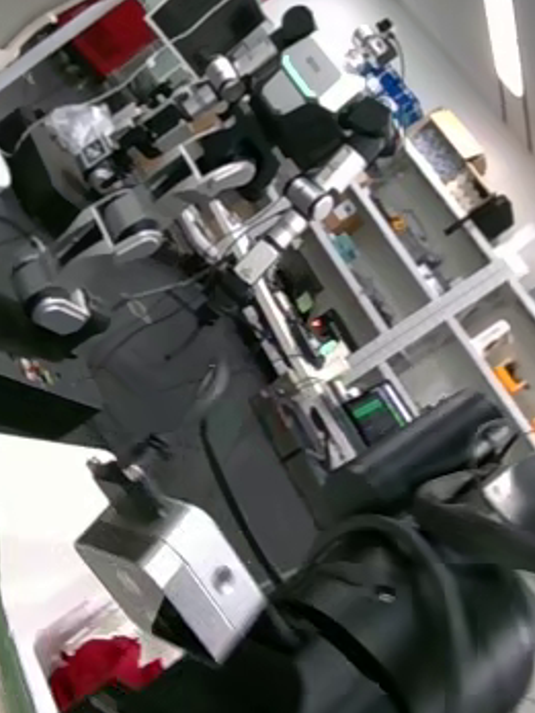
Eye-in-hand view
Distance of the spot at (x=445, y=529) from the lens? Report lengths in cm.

30.2 cm

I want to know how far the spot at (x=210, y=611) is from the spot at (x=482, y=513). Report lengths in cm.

13.8 cm

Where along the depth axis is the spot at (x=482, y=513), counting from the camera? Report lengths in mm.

318 mm

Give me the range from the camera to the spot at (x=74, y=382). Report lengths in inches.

103.0 in

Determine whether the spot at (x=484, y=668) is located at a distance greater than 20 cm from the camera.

Yes

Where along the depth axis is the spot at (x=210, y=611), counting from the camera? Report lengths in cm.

22.4 cm

